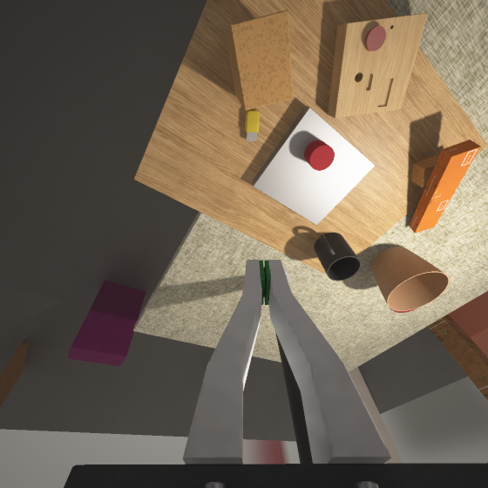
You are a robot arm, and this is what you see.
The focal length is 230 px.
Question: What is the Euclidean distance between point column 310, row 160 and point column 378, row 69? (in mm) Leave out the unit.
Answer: 160

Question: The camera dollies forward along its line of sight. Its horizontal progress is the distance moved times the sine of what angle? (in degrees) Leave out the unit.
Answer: 38

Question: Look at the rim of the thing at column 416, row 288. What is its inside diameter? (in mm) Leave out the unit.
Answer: 146

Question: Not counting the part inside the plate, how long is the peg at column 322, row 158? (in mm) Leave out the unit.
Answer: 33

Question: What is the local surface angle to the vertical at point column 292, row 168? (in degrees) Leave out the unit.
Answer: 90

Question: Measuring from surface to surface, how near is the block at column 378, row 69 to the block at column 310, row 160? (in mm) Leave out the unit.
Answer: 12

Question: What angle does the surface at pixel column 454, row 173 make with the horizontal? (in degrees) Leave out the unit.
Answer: 14

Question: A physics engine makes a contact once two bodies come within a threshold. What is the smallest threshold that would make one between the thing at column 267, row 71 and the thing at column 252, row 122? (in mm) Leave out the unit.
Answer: 22

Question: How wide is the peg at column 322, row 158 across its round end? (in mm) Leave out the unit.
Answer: 44

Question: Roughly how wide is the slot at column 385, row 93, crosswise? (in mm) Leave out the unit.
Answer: 15

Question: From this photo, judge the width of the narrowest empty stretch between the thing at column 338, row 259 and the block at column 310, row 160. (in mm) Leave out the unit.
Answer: 28

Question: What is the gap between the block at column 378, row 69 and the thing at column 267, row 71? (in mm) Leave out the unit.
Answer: 103

